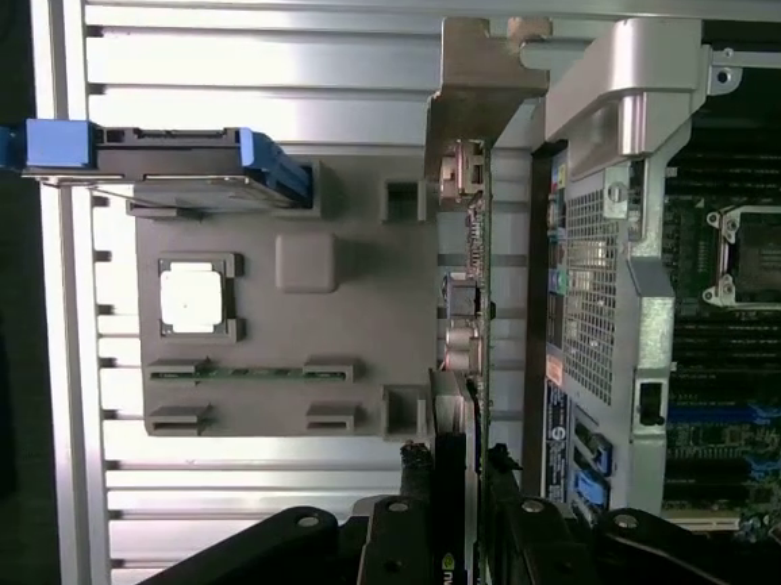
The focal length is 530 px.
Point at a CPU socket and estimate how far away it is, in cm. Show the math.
Position in the image: (773, 249)
Opposite edges: (771, 206), (771, 308)
Size in the image = 308 − 206 = 102 px
Physical size ≈ 7.5 cm
Distance from the camera = focal length × physical size / size in the image = 530 × 7.5 / 102 = 39.0 cm
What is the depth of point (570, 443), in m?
0.39
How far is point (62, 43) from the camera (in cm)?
37.9
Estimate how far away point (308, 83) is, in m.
0.39
